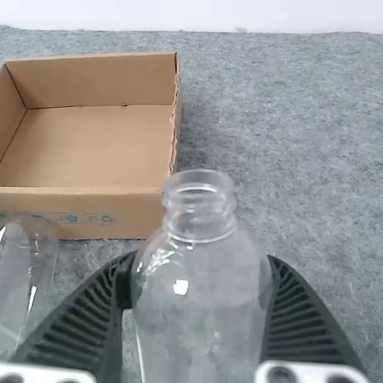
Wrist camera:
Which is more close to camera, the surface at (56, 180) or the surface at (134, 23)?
The surface at (56, 180).
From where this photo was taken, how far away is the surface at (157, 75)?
354 mm.
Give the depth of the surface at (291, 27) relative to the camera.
475 mm.
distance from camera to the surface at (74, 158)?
336 mm.
